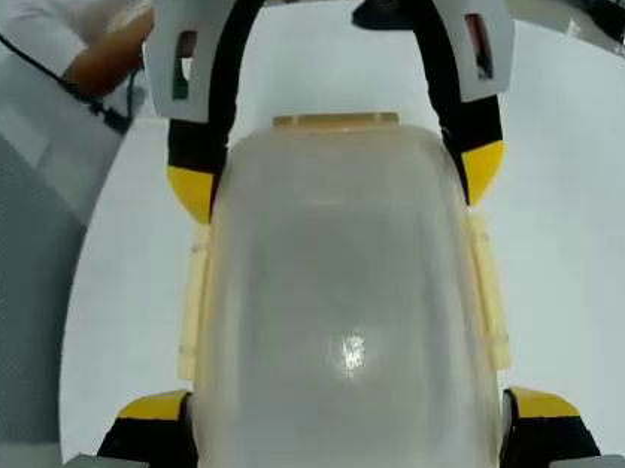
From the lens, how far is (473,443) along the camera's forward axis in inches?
2.99

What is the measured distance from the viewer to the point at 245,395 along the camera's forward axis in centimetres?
8.8

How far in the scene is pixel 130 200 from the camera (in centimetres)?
24.2

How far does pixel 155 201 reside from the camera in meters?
0.237

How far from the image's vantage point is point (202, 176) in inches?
5.06

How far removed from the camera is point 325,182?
4.79 inches

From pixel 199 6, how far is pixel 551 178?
275 millimetres

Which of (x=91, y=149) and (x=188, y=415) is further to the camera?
(x=91, y=149)

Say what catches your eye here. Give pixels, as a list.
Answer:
- white shirt (88,5)

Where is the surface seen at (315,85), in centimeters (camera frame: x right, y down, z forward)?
(0.0, -14.4, 28.4)

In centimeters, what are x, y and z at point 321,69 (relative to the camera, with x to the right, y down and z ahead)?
(0.6, -17.2, 29.8)

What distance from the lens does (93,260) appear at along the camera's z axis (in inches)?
8.64

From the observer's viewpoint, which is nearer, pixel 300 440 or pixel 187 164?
pixel 300 440

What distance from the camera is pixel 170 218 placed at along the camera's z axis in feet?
0.745

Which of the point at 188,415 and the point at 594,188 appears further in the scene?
the point at 594,188

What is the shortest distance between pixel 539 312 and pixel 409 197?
0.447 feet

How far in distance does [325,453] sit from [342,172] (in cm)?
10.1

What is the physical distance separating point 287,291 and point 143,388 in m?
0.148
